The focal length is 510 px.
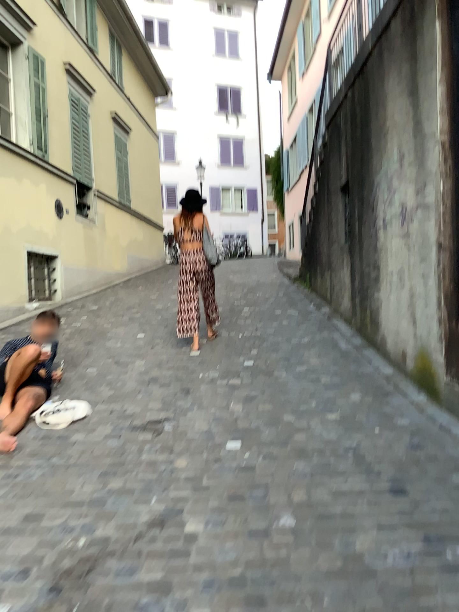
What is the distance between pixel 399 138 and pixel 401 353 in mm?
1760

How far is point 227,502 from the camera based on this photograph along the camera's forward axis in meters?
2.45

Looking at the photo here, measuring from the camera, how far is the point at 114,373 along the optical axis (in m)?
4.45

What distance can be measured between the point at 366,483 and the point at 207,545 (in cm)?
96

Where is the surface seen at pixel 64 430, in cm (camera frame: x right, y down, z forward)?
(-106, 85, 329)

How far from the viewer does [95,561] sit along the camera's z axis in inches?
79.0

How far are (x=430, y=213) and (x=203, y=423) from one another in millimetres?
2144

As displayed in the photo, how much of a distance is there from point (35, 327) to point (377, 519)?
3.00 meters

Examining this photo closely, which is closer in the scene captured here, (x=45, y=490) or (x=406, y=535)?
(x=406, y=535)

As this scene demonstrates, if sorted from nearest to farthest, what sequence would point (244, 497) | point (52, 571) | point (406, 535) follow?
point (52, 571), point (406, 535), point (244, 497)

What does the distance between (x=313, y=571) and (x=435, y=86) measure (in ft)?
9.87

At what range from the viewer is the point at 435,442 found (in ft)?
10.1

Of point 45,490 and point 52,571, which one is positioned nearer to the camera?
point 52,571

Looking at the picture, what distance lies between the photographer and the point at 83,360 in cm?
478

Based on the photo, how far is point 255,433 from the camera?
3.28 metres

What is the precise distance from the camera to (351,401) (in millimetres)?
3809

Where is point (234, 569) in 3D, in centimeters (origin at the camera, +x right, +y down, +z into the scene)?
(2, 105, 198)

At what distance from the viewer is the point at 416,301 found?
3822 mm

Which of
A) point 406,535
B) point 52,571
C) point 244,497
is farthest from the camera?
point 244,497

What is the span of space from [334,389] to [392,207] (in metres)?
1.61

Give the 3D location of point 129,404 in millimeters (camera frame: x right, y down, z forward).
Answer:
(-732, 771, 3746)

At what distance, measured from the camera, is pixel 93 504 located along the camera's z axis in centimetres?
242
